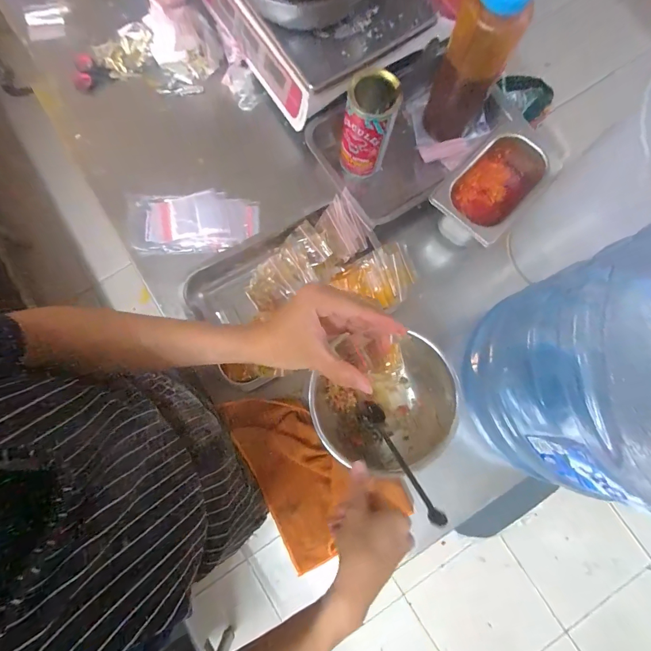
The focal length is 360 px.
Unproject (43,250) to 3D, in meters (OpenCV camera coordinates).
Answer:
(-0.943, -0.251, 1.213)

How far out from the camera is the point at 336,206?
0.514 m

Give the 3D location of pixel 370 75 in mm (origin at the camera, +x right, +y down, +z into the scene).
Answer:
(60, -334, 483)

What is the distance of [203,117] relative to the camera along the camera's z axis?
66.1cm

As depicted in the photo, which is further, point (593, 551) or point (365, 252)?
point (593, 551)

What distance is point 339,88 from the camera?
0.550 m

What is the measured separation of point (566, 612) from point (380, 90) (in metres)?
1.647

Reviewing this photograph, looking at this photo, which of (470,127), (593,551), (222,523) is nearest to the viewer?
(222,523)

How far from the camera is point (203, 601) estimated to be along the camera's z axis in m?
1.240

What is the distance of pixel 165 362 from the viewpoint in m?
0.340

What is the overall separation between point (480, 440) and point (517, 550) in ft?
3.865

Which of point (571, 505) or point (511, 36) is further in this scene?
point (571, 505)

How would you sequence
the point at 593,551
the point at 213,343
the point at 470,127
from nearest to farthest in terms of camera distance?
the point at 213,343
the point at 470,127
the point at 593,551

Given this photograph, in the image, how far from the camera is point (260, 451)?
523 mm

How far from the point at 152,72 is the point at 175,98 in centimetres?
5.6

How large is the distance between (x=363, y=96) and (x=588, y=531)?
152.2 cm

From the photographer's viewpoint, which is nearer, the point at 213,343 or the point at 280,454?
the point at 213,343

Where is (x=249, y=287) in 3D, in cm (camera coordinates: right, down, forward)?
(-12.2, -6.1, 58.0)

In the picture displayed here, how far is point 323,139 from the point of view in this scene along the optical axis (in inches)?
23.64

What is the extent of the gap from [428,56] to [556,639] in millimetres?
1749

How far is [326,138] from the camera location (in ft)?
1.964

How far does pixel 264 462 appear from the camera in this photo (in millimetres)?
521

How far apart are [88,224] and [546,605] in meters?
2.072
